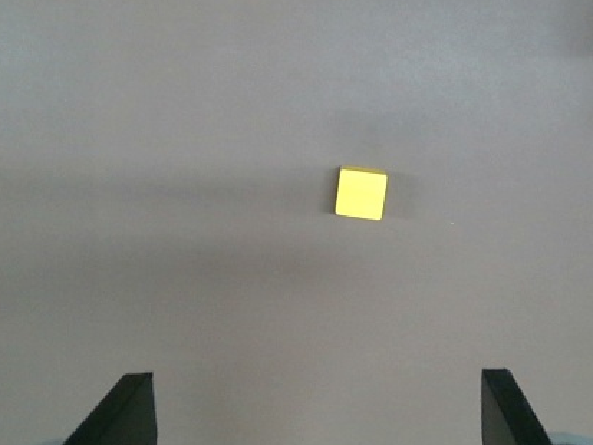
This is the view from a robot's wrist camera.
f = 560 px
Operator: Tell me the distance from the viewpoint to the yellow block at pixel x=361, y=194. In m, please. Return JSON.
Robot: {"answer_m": 0.585}
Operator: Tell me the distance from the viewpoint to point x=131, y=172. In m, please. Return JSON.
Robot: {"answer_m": 0.659}
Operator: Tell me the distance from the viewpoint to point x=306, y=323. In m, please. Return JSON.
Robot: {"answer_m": 0.675}
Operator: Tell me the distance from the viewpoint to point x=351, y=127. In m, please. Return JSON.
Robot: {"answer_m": 0.618}
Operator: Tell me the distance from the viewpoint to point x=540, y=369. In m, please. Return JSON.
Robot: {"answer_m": 0.655}
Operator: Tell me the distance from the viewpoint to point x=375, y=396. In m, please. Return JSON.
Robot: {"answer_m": 0.686}
